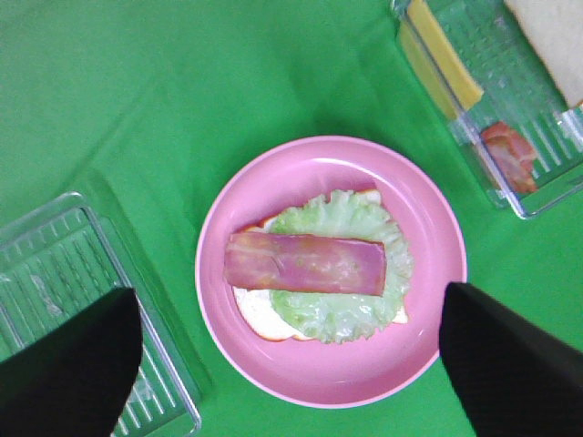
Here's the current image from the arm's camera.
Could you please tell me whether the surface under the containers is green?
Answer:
Yes, the surface under the containers is green.
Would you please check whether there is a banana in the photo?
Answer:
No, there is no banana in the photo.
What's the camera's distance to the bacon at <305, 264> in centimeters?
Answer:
34.6 cm.
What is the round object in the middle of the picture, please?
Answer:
It is a pink plate with food on it.
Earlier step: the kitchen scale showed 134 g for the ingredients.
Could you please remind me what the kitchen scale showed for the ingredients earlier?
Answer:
The kitchen scale showed 134 g for the ingredients.
